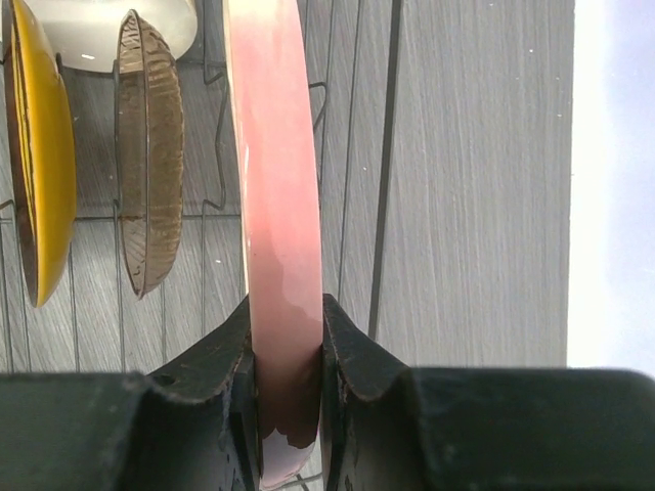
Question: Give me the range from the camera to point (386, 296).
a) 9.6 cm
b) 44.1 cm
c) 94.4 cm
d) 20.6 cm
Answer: b

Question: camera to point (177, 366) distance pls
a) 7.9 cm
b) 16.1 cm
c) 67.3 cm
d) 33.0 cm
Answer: a

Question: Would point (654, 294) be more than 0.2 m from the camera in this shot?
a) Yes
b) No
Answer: a

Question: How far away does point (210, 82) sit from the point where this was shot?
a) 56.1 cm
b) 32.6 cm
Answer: b

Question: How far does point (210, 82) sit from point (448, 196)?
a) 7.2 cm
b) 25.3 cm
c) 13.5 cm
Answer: b

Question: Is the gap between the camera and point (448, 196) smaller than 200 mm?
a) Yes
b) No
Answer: b

